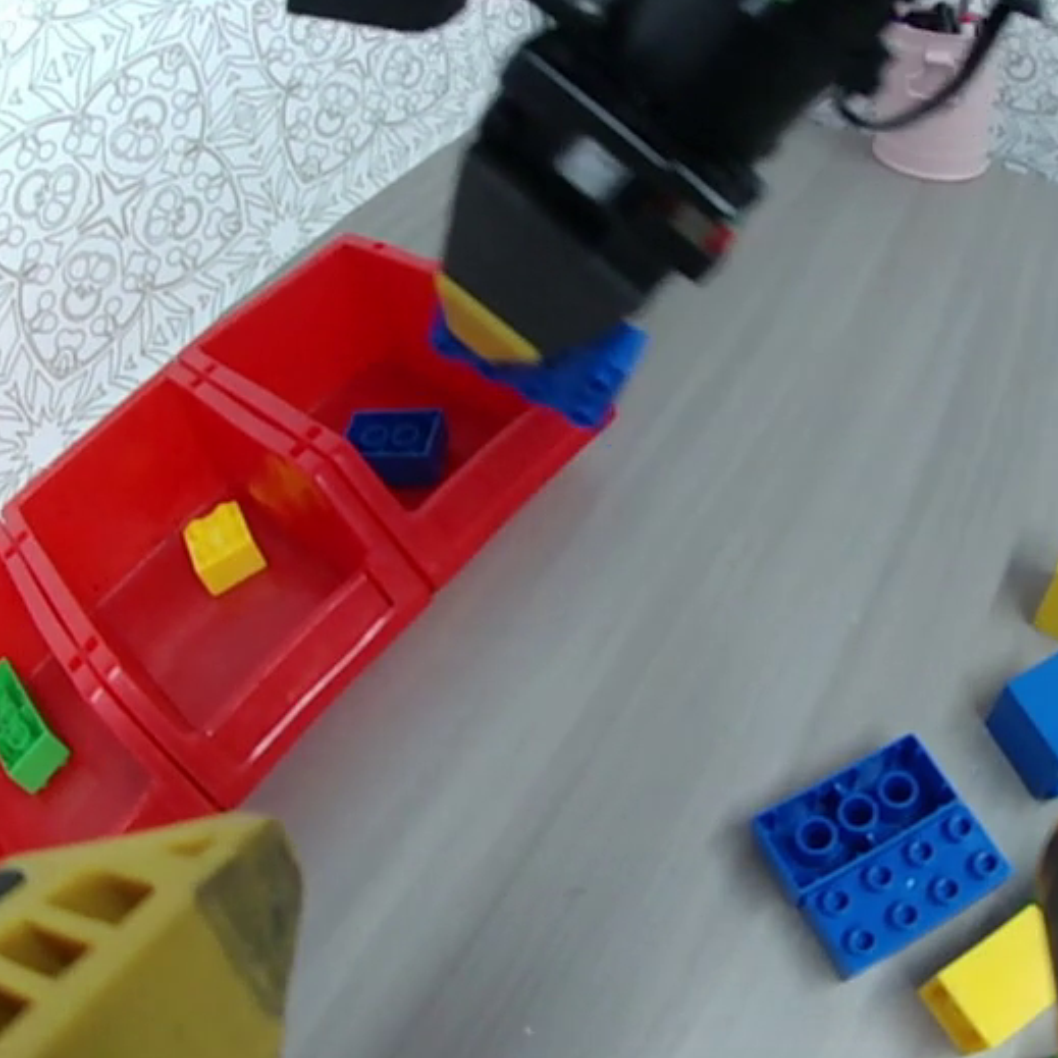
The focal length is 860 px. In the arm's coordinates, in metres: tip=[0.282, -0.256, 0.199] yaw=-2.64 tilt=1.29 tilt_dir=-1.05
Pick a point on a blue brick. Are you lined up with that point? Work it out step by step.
Blue brick: at (1056, 722)
Where the gripper would land if lowered straight down: (703, 1053)
Gap right in the picture ≈ 0.126 m
Gap up in the picture ≈ 0.095 m
Picture right, in the arm's axes = (cos(yaw), sin(yaw)) = (cos(-2.64), sin(-2.64)) = (-0.877, -0.481)
Picture up, in the arm's axes = (-sin(yaw), cos(yaw)) = (0.481, -0.877)
Move = gap right · picture right + gap up · picture up = 0.126 · (-0.877, -0.481) + 0.095 · (0.481, -0.877) = (-0.065, -0.144) m
Target = tip + move = (0.282, -0.256) + (-0.065, -0.144) = (0.217, -0.400) m
Length of the move = √((-0.065)² + (-0.144)²) = 0.158 m
Lined up (within 0.02 m)? 0.158 ≥ 0.02, so no
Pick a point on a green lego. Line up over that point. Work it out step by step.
Green lego: at (31, 753)
Where the gripper would land if lowered straight down: (703, 1053)
Gap right in the picture ≈ -0.285 m
Gap up in the picture ≈ 0.084 m
Picture right, in the arm's axes = (cos(yaw), sin(yaw)) = (cos(-2.64), sin(-2.64)) = (-0.877, -0.481)
Picture up, in the arm's axes = (-sin(yaw), cos(yaw)) = (0.481, -0.877)
Move = gap right · picture right + gap up · picture up = -0.285 · (-0.877, -0.481) + 0.084 · (0.481, -0.877) = (0.290, 0.063) m
Target = tip + move = (0.282, -0.256) + (0.290, 0.063) = (0.572, -0.193) m
Length of the move = √(0.290² + 0.063²) = 0.297 m
Lined up to begin with (within 0.02 m)? 0.297 ≥ 0.02, so no
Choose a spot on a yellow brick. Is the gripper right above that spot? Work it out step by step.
Yellow brick: at (993, 989)
Where the gripper would land if lowered straight down: (703, 1053)
Gap right in the picture ≈ 0.087 m
Gap up in the picture ≈ 0.006 m
Picture right, in the arm's axes = (cos(yaw), sin(yaw)) = (cos(-2.64), sin(-2.64)) = (-0.877, -0.481)
Picture up, in the arm's axes = (-sin(yaw), cos(yaw)) = (0.481, -0.877)
Move = gap right · picture right + gap up · picture up = 0.087 · (-0.877, -0.481) + 0.006 · (0.481, -0.877) = (-0.073, -0.047) m
Target = tip + move = (0.282, -0.256) + (-0.073, -0.047) = (0.209, -0.303) m
Length of the move = √((-0.073)² + (-0.047)²) = 0.087 m
Lined up (within 0.02 m)? 0.087 ≥ 0.02, so no
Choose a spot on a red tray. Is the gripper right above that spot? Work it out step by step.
Red tray: at (98, 800)
Where the gripper would land if lowered straight down: (703, 1053)
Gap right in the picture ≈ -0.255 m
Gap up in the picture ≈ 0.077 m
Picture right, in the arm's axes = (cos(yaw), sin(yaw)) = (cos(-2.64), sin(-2.64)) = (-0.877, -0.481)
Picture up, in the arm's axes = (-sin(yaw), cos(yaw)) = (0.481, -0.877)
Move = gap right · picture right + gap up · picture up = -0.255 · (-0.877, -0.481) + 0.077 · (0.481, -0.877) = (0.261, 0.055) m
Target = tip + move = (0.282, -0.256) + (0.261, 0.055) = (0.543, -0.201) m
Length of the move = √(0.261² + 0.055²) = 0.267 m
Lined up (within 0.02 m)? 0.267 ≥ 0.02, so no
